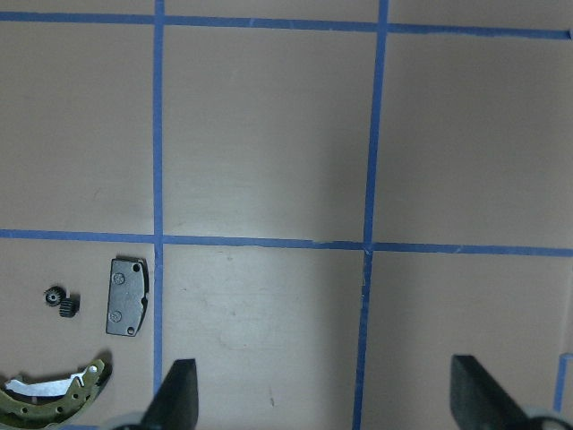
Q1. What is the distance between the camera and the point at [471, 219]?
A1. That's 18.5 inches.

Q2. Is the point at [194, 345] less than 30 inches from the camera? True or false?
A2. true

Q3. Could you tell me how far apart the point at [471, 219] and the point at [194, 345] really are?
A3. 13.8 inches or so.

Q4. Camera distance of the point at [445, 153]?
A4. Somewhere near 18.2 inches.

Q5. What distance is the point at [98, 77] from the camera at?
A5. Around 17.8 inches.

